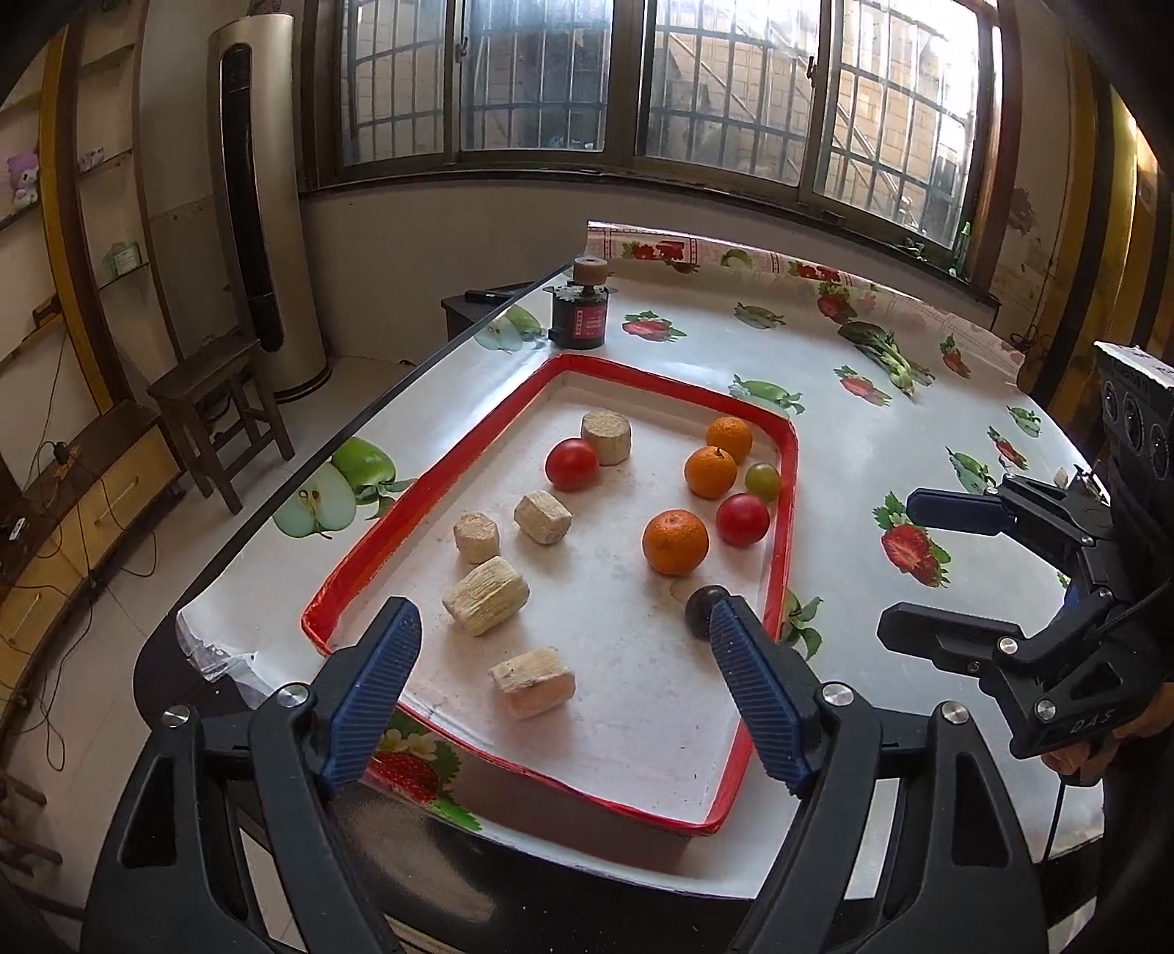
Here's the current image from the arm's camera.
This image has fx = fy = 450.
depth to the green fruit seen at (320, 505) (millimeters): 255
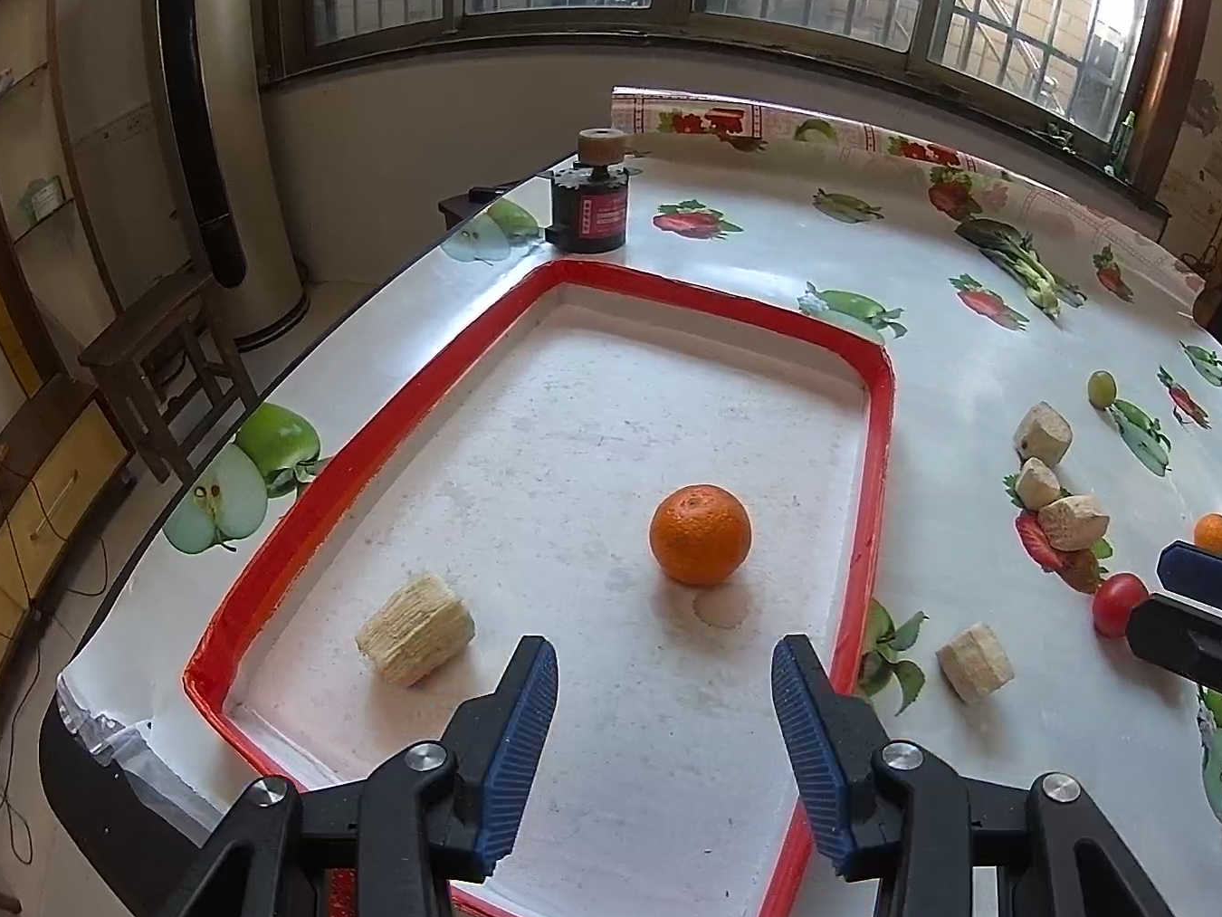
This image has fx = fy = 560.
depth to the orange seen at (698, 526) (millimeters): 191
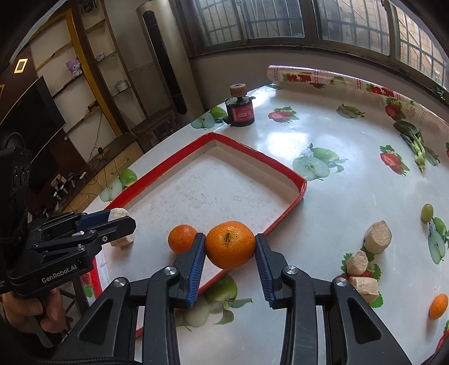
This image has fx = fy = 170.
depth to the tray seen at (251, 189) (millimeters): 238
